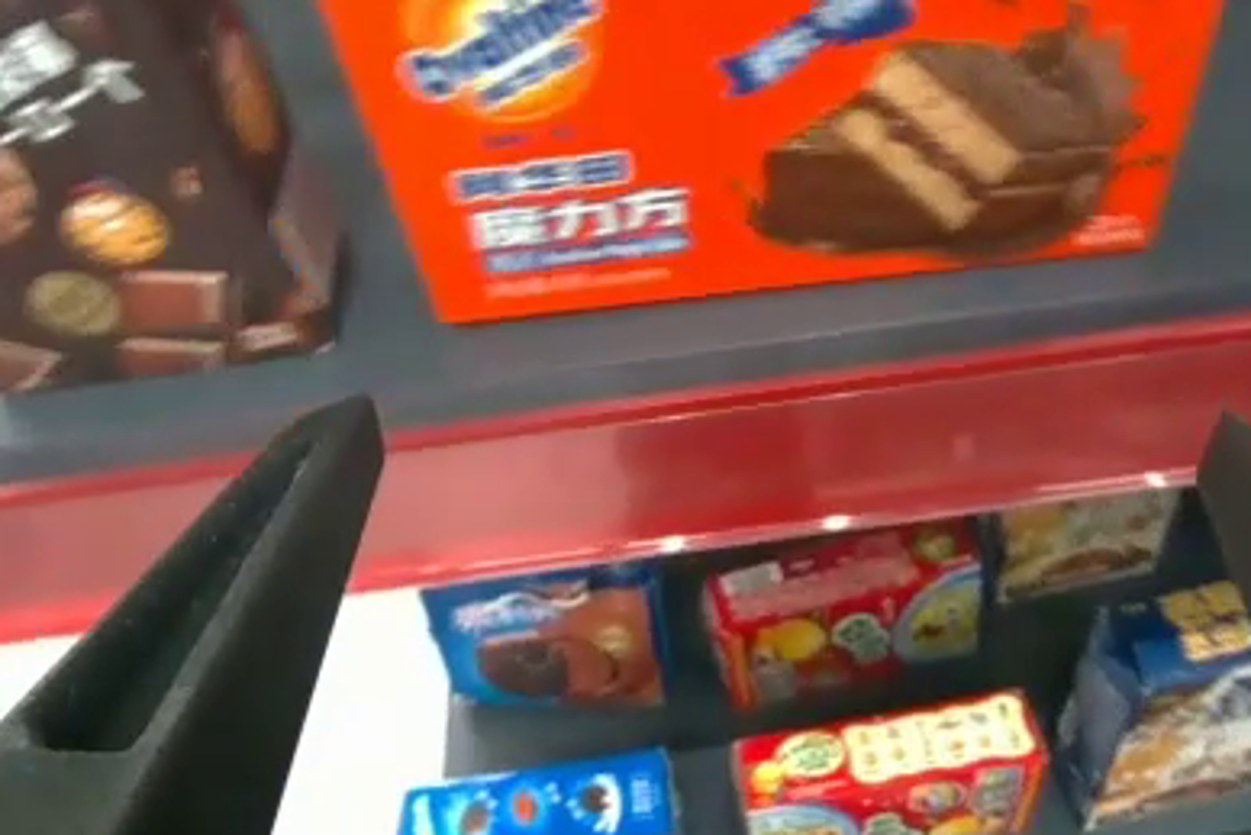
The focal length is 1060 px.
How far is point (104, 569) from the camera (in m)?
0.208
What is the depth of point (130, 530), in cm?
20.4
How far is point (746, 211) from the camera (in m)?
0.202
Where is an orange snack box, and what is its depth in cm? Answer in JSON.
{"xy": [917, 778], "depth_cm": 41.7}
